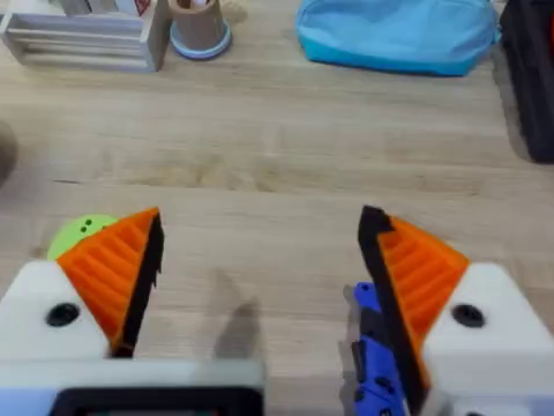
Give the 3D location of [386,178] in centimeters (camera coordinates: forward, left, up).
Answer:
(48.6, -12.3, 3.4)

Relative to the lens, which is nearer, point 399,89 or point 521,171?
point 521,171

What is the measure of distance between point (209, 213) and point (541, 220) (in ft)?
1.188

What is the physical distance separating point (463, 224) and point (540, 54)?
21.8 cm

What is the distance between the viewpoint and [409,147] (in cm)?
50.4

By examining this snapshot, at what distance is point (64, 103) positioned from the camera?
0.510 meters

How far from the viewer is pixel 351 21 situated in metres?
0.506

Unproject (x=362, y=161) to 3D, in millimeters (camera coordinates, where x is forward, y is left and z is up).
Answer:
(494, -99, 54)

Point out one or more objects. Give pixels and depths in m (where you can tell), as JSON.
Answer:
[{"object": "lime-green disc", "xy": [80, 235]}, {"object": "blue screwdriver", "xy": [376, 358], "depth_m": 0.374}]

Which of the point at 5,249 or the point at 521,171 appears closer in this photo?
the point at 5,249

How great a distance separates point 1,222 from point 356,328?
1.282ft

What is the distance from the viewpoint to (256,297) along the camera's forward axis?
0.426 meters

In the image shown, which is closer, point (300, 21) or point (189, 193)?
point (189, 193)

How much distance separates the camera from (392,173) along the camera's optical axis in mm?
489

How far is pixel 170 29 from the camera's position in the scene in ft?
1.824

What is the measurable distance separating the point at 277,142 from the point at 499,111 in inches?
10.88

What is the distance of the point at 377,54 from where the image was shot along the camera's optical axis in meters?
0.520

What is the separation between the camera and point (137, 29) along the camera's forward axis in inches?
19.82
